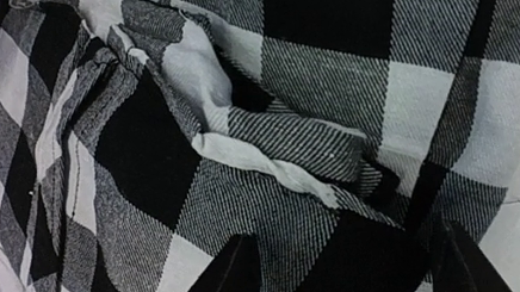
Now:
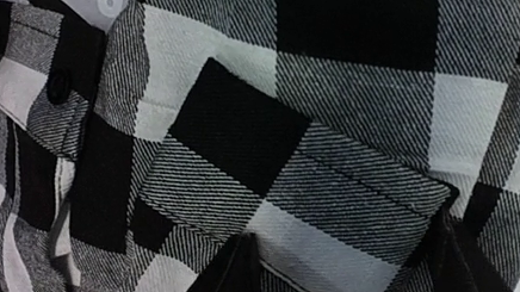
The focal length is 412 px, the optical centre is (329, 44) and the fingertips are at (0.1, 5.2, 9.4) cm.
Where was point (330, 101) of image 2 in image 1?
[303, 80]
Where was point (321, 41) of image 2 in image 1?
[297, 29]
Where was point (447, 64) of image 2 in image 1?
[400, 54]
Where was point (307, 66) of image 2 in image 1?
[286, 49]
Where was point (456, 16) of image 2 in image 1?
[409, 11]
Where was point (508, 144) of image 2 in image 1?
[462, 130]
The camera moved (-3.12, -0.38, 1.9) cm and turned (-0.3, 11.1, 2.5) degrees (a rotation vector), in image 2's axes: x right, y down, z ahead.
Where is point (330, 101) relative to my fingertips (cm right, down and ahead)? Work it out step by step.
Same point in image 1: (303, 80)
Lens distortion: small
With the camera's turn undone = (303, 80) rotated by (0.3, -11.1, -2.5) degrees = (223, 82)
Disparity in x = 223 - 330 = -107 px
Pixels from centre = 223 - 329 = -106 px
Depth = (focal length * move right - pixels from centre * move ahead) / disparity = (412 * (-3.12) - (-106) * 1.9) / (-107) = (-1285.44 - (-201.4)) / (-107) = -1084.04 / (-107) = 10.1 cm
Right of the camera = (x - centre x) * depth / focal length = (330 - 329) * 10.1 / 412 = 0.0 cm
Down from the camera = (y - centre y) * depth / focal length = (101 - 44) * 10.1 / 412 = 1.4 cm
Offset = (right, down, depth) - fingertips = (0.0, 1.4, 10.1) - (0.1, 5.2, 9.4) = (-0.1, -3.8, 0.7) cm
Between the fingers? no
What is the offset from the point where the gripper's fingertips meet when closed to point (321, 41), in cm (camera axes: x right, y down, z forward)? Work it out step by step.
Same point in image 1: (297, 29)
Lens distortion: small
With the camera's turn undone = (297, 29) rotated by (0.3, -11.1, -2.5) degrees = (214, 30)
Disparity in x = 214 - 321 = -107 px
Pixels from centre = 214 - 329 = -115 px
Depth = (focal length * move right - pixels from centre * move ahead) / disparity = (412 * (-3.12) - (-115) * 1.9) / (-107) = (-1285.44 - (-218.5)) / (-107) = -1066.94 / (-107) = 10.0 cm
Right of the camera = (x - centre x) * depth / focal length = (321 - 329) * 10.0 / 412 = -0.2 cm
Down from the camera = (y - centre y) * depth / focal length = (41 - 44) * 10.0 / 412 = -0.1 cm
Offset = (right, down, depth) - fingertips = (-0.2, -0.1, 10.0) - (0.1, 5.2, 9.4) = (-0.3, -5.3, 0.6) cm
Between the fingers? no
